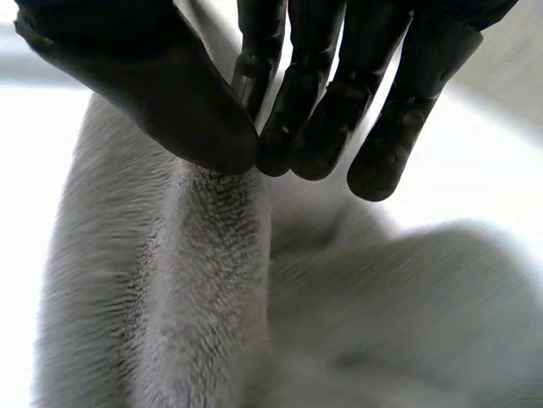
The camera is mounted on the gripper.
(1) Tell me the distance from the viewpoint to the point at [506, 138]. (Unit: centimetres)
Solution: 54.9 cm
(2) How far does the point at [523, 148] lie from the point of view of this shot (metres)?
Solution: 0.533 m
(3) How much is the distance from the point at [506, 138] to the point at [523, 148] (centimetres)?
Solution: 3.0 cm
